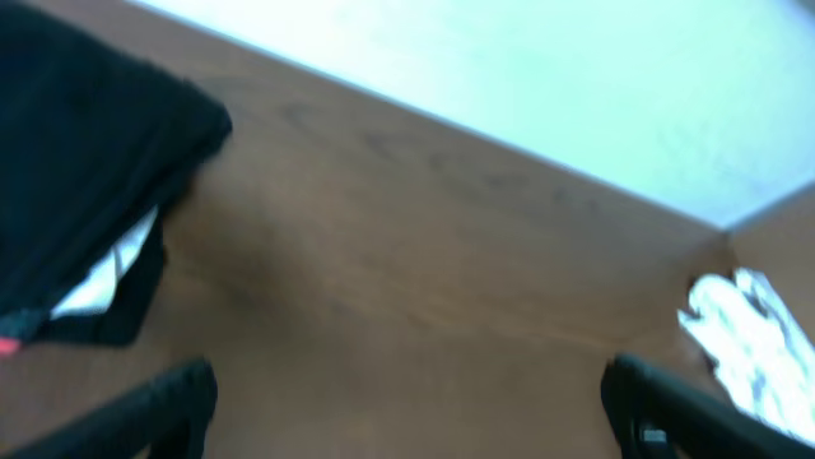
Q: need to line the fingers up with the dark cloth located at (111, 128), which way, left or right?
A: Left, I think.
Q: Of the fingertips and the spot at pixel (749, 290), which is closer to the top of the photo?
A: The spot at pixel (749, 290) is closer to the top edge than the fingertips.
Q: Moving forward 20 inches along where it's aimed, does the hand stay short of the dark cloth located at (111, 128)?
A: no
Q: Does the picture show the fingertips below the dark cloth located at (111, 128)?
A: Yes.
